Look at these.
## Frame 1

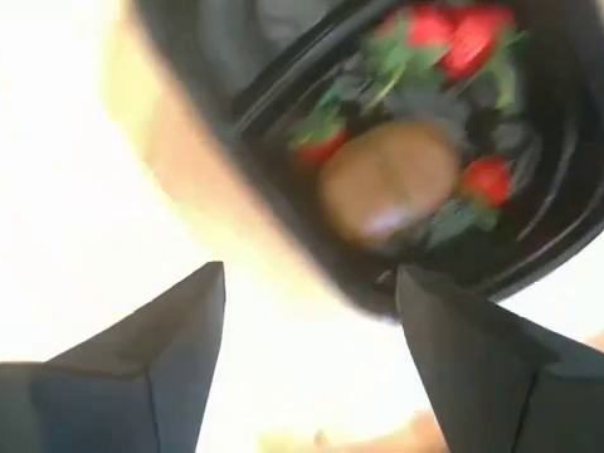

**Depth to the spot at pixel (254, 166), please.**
17.7 centimeters

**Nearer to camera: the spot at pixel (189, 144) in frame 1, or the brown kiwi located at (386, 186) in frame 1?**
the brown kiwi located at (386, 186) in frame 1

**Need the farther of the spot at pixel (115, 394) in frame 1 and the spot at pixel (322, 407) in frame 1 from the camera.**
the spot at pixel (322, 407) in frame 1

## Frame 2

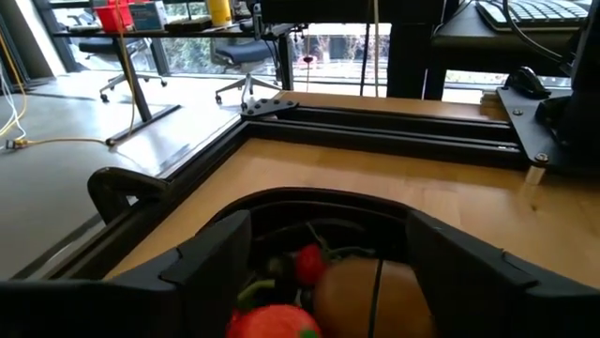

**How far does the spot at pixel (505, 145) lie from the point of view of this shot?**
30.5 centimeters

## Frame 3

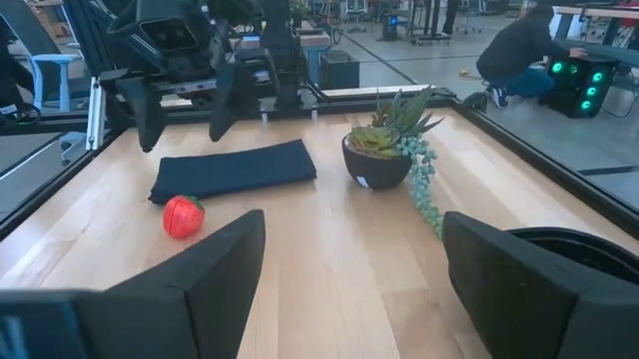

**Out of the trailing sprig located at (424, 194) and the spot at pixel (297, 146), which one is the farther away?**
the spot at pixel (297, 146)

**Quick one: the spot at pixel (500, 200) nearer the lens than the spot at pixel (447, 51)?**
yes

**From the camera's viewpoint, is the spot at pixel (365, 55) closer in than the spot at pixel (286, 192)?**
no

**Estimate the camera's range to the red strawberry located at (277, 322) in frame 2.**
14.2 centimeters

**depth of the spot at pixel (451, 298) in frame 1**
8.4 centimeters

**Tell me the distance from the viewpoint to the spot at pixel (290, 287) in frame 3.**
30.7 centimeters

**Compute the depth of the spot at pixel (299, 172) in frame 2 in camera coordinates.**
31.5 centimeters

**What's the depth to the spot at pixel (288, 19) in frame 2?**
67.1 centimeters

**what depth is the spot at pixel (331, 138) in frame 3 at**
60.3 centimeters

